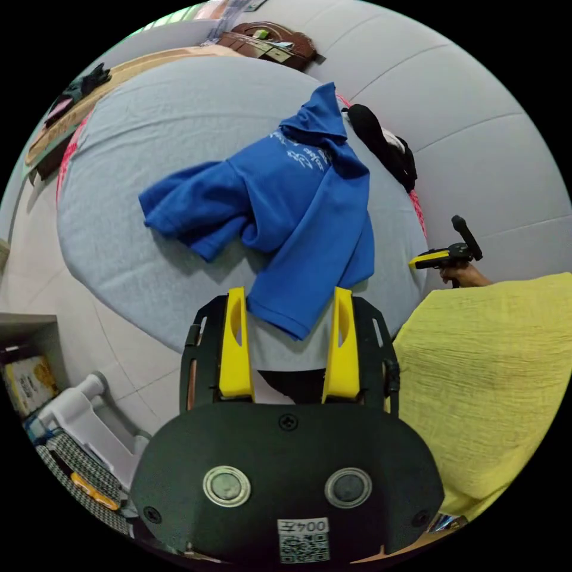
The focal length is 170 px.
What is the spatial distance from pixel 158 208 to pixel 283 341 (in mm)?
207

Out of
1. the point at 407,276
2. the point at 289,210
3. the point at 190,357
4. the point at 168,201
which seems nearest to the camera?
the point at 190,357

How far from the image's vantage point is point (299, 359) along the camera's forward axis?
0.708 ft

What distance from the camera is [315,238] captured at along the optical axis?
0.21 m

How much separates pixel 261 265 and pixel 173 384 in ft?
3.29

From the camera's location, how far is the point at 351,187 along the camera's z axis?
0.26 metres

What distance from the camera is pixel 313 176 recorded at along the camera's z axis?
0.708ft

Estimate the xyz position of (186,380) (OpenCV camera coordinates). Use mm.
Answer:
(-48, 41, 63)

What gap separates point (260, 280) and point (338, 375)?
5.54 inches

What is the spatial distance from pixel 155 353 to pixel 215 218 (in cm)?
96.7

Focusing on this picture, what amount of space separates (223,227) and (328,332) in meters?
0.20

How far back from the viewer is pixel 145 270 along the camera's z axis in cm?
13.8

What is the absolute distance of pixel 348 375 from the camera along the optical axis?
67mm

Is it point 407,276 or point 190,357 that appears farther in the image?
point 407,276

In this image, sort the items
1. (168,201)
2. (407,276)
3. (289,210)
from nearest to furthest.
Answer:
(168,201), (289,210), (407,276)

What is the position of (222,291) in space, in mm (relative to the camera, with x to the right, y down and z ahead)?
(-76, 0, 179)

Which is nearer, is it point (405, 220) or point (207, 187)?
point (207, 187)

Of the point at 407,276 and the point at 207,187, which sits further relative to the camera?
the point at 407,276

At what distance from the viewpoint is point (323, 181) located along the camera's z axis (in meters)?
0.23

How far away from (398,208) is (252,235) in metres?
0.54

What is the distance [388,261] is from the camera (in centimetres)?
36.0

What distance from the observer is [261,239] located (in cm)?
17.1

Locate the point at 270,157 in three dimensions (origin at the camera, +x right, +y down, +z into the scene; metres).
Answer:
(-0.027, -0.180, 0.182)
